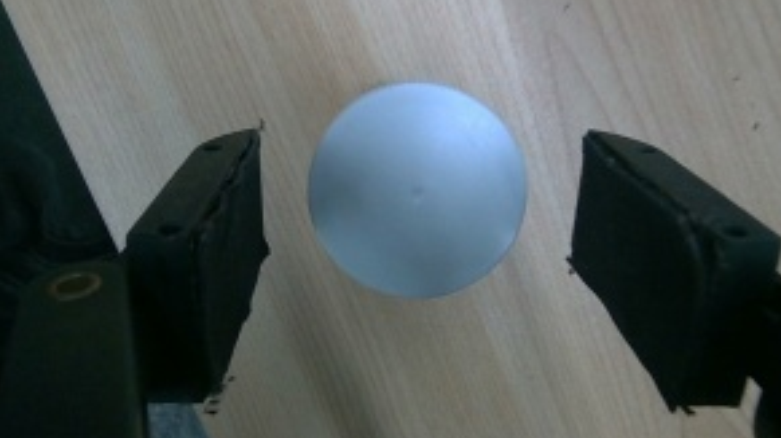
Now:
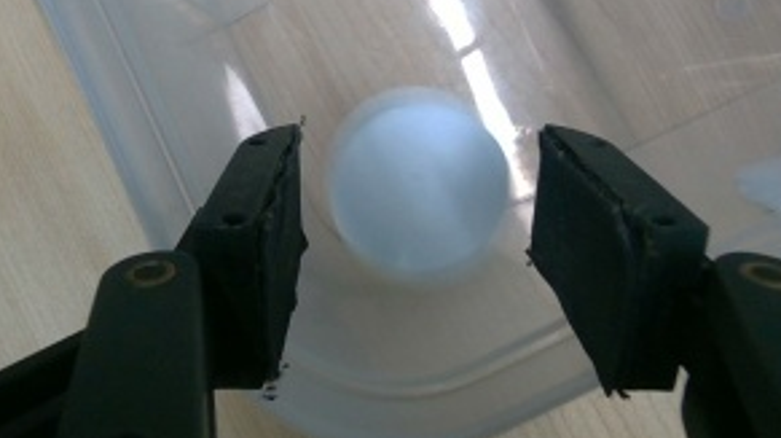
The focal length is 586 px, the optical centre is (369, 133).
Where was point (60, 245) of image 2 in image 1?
out of view
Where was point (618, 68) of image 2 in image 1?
out of view
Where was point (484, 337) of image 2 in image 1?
out of view
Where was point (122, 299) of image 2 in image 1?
on the gripper
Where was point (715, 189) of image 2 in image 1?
out of view
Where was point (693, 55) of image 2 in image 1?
out of view
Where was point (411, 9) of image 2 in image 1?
out of view
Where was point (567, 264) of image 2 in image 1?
on the gripper
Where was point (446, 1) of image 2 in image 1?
out of view
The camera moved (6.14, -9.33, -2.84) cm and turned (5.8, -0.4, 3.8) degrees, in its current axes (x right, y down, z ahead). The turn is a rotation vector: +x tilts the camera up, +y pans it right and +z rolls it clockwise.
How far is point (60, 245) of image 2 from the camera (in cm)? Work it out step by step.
In image 1: out of view, so can't triangulate
Depth by eye ≈ 18.8 cm
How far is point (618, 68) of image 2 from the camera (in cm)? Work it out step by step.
In image 1: out of view, so can't triangulate
Depth by eye ≈ 18.4 cm
